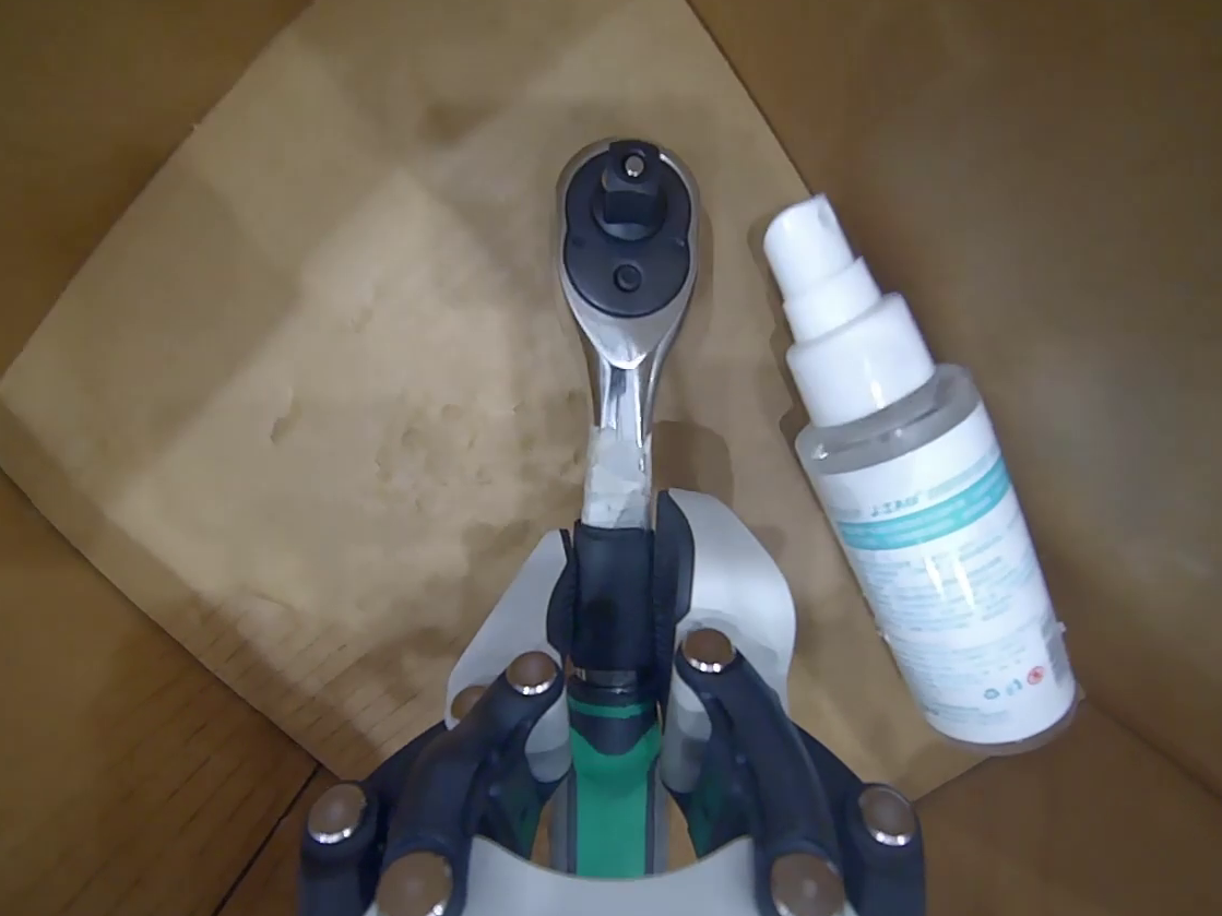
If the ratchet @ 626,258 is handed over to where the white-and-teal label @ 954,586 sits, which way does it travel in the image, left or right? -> Right
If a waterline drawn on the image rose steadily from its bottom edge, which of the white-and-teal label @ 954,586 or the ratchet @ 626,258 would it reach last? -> The ratchet
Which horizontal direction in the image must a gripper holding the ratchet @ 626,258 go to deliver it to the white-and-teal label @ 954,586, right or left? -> Right
